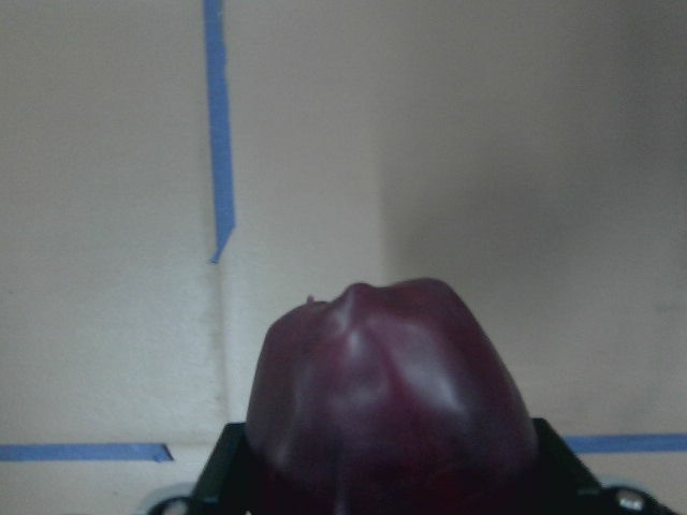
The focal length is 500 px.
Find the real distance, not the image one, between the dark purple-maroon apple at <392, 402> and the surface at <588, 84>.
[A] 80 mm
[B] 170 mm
B
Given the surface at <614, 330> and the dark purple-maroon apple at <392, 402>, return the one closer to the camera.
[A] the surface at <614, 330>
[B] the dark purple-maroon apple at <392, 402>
B
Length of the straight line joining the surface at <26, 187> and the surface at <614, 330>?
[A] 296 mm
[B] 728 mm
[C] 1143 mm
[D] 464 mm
A
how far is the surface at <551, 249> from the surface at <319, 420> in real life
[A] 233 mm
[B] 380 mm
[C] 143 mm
C
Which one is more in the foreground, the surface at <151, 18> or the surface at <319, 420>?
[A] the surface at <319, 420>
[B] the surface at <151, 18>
A
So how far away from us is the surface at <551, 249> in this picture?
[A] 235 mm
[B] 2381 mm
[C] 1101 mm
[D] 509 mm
A
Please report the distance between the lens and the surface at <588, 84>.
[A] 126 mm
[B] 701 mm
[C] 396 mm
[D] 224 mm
D
